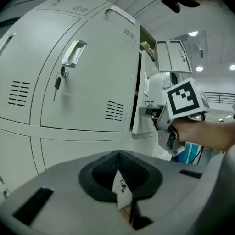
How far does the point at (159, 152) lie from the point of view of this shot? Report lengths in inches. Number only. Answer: 17.5
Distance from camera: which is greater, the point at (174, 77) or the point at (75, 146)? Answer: point at (174, 77)
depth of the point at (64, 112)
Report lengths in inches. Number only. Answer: 5.9
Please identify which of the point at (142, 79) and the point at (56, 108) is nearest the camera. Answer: point at (56, 108)
